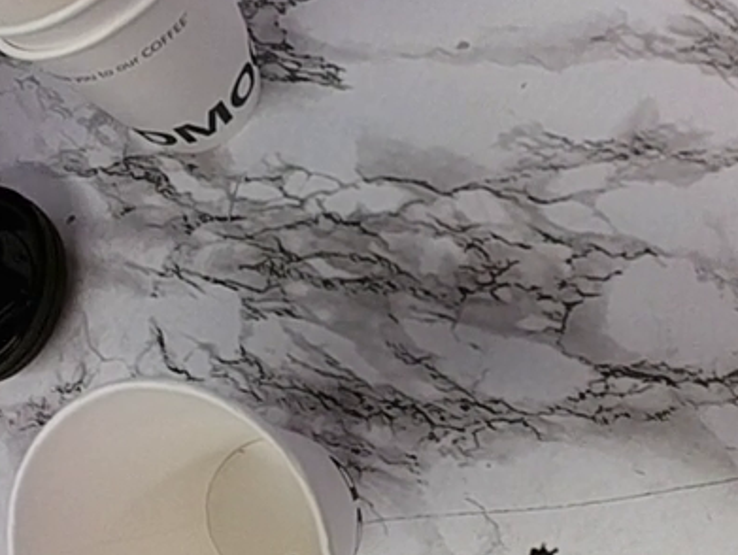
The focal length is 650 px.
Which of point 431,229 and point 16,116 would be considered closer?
point 431,229

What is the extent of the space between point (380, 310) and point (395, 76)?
0.344 ft

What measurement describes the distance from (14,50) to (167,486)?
0.504 ft

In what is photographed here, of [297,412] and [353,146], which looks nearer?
[297,412]

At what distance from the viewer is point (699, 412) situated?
0.225m

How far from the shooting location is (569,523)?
224 mm

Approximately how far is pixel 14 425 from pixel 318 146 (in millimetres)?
192

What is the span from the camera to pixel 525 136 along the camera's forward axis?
0.263m

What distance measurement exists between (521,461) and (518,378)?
32 millimetres

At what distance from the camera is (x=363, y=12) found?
0.290 m

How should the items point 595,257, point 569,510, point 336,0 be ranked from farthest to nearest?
point 336,0, point 595,257, point 569,510

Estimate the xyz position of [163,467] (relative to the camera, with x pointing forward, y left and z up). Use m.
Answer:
(0.205, 0.069, -0.064)

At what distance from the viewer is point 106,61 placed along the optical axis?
19.2 cm

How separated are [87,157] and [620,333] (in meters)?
0.255

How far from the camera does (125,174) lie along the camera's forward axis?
290mm

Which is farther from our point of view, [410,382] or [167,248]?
[167,248]

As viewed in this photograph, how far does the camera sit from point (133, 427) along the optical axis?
0.560 feet

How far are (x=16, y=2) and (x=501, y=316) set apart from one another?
216 millimetres

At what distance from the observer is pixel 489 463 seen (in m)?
0.235

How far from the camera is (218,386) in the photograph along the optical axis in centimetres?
25.9

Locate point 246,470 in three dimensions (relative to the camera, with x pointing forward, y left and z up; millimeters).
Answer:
(248, 49, -77)

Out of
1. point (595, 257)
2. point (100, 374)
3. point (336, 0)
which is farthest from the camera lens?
point (336, 0)

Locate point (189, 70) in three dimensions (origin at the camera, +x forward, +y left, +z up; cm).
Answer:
(22.2, 6.6, 7.4)
